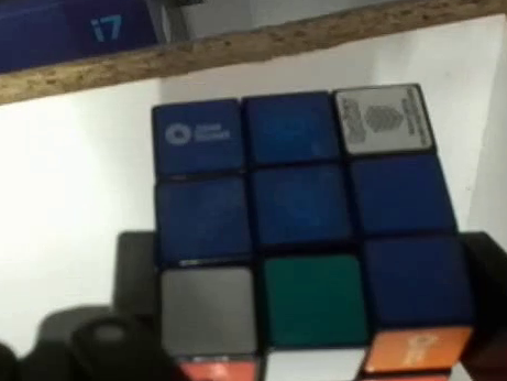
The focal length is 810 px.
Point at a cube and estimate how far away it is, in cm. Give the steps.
Location: (308, 202)
Endpoints: (253, 211), (348, 204)
Size in pixels = √((348 - 253)² + (211 - 204)²) = 95 px
Physical size ≈ 1.9 cm
Distance = focal length · physical size / size in pixels = 810 · 1.9 / 95 = 16.2 cm
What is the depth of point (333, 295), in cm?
15.1
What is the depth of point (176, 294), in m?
0.150
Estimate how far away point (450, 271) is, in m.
0.150
